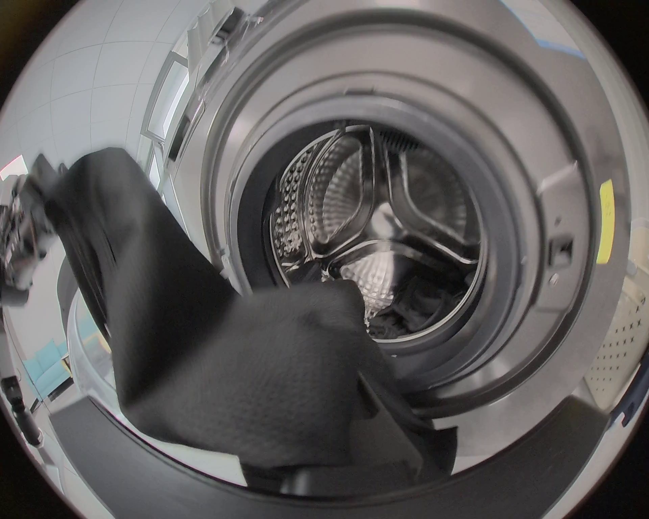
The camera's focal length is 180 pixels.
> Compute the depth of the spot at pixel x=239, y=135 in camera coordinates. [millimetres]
158 millimetres.
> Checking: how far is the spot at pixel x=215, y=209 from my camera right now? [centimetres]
23.0 centimetres.
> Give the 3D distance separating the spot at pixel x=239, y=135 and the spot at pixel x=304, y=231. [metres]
0.370 metres.
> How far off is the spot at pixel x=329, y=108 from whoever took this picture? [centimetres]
10.1 centimetres.
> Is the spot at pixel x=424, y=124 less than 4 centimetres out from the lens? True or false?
False.
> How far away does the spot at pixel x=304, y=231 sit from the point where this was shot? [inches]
20.6 inches.
